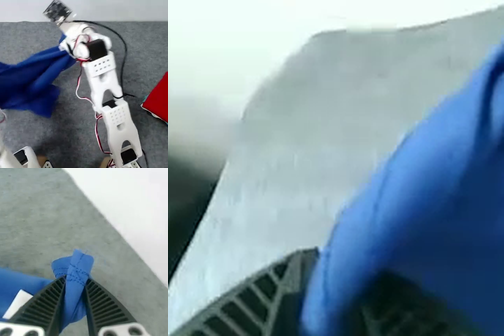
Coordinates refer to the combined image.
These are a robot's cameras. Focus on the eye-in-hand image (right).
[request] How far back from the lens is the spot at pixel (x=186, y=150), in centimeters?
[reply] 90.9 centimeters.
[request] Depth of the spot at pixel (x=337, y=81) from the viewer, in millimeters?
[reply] 632 millimeters.
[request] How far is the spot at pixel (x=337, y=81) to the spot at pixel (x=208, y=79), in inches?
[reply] 8.2 inches.
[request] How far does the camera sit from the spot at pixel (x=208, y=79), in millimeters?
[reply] 785 millimeters.
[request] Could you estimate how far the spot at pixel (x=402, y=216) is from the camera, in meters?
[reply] 0.123 meters.
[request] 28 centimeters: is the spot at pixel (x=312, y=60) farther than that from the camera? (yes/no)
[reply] Yes.
